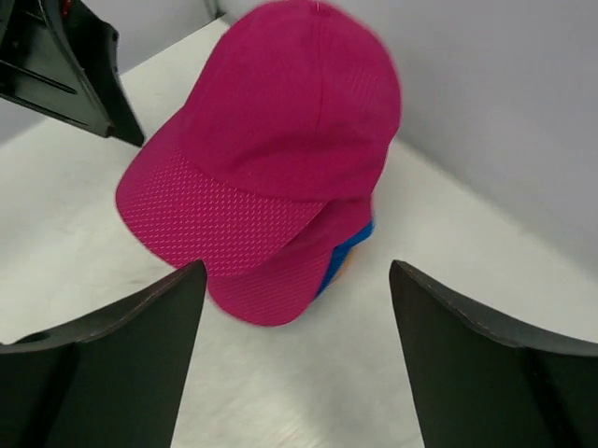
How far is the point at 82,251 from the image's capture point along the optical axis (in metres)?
0.511

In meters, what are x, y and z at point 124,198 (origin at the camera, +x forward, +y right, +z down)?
(0.282, -0.136, -0.024)

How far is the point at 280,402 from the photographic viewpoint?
0.395m

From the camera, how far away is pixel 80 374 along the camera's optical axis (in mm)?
66

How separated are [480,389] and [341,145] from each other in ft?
0.663

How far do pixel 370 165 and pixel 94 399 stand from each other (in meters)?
0.237

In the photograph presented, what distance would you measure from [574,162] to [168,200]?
415 mm

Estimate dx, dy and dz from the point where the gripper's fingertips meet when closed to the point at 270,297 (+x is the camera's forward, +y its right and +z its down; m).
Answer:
(0.211, -0.028, 0.050)

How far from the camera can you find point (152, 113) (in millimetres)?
634

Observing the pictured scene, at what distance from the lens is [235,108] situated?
0.244m

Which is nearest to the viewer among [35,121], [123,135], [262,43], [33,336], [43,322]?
[33,336]

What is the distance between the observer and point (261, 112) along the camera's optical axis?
9.39 inches

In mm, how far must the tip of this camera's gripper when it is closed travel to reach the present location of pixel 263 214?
123

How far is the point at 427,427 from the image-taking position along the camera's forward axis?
4.25 inches

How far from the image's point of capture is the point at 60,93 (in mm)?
270

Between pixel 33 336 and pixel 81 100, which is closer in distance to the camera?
pixel 33 336

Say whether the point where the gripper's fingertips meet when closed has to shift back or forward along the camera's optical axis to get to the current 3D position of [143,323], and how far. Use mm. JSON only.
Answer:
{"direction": "back", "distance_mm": 58}

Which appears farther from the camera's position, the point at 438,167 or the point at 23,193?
the point at 23,193

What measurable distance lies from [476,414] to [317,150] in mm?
201

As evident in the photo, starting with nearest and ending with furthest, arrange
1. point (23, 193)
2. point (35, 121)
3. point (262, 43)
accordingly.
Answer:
point (262, 43)
point (23, 193)
point (35, 121)

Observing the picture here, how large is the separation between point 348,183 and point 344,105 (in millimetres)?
57

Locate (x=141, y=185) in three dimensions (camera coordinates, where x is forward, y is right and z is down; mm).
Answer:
(281, -123, -34)

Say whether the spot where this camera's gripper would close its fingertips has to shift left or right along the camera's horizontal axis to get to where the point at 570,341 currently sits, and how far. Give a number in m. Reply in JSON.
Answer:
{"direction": "right", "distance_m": 0.054}

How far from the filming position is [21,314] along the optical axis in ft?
1.558

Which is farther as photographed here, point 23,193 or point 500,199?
point 23,193

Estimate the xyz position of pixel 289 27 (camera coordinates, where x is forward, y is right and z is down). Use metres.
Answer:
(0.245, -0.007, -0.136)

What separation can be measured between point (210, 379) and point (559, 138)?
46.4 centimetres
